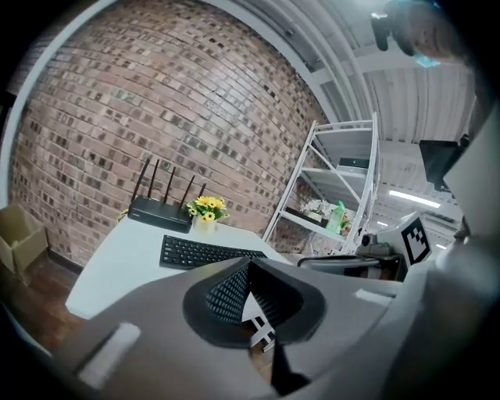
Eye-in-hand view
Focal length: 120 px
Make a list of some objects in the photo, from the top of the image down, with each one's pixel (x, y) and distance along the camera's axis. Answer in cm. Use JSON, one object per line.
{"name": "white flower bouquet", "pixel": [316, 209], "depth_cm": 79.7}
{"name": "black wifi router", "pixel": [175, 217], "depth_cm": 42.5}
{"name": "green bottle", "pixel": [333, 225], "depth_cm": 69.3}
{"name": "yellow flower pot", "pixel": [200, 226], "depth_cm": 50.4}
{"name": "white metal shelf", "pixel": [312, 226], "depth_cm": 72.8}
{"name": "black keyboard", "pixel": [179, 253], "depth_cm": 27.6}

